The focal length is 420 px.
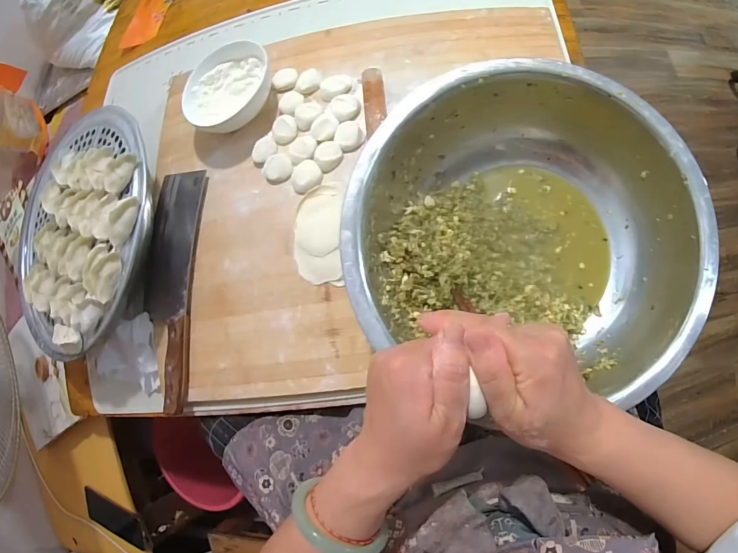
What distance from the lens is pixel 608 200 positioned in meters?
0.414

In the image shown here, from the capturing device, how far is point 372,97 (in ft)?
1.558

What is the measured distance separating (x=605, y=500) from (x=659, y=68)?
56.35 inches

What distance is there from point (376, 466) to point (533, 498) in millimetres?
117

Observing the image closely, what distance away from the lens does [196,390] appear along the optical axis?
1.682ft

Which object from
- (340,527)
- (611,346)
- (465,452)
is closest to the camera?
(340,527)

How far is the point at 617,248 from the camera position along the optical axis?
16.12 inches

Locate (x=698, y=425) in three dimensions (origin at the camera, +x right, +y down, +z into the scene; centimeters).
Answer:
(81.7, 40.2, 79.4)

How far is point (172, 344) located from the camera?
19.54 inches

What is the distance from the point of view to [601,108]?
354 millimetres

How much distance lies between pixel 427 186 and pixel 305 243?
0.154 m

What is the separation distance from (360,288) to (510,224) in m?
0.198

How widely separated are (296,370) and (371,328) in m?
0.173

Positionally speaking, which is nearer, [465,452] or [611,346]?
[611,346]

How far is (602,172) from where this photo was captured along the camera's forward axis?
1.346 feet

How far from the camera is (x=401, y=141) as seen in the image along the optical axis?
1.245 ft

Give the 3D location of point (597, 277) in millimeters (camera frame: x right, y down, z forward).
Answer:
(250, 1, 417)

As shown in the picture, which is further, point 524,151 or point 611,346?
point 524,151

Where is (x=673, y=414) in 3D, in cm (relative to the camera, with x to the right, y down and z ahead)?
(73.6, 36.2, 81.6)

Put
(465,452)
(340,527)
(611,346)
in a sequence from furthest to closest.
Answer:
(465,452) → (611,346) → (340,527)

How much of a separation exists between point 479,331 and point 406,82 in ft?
1.311

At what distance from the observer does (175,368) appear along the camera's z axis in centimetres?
48.9
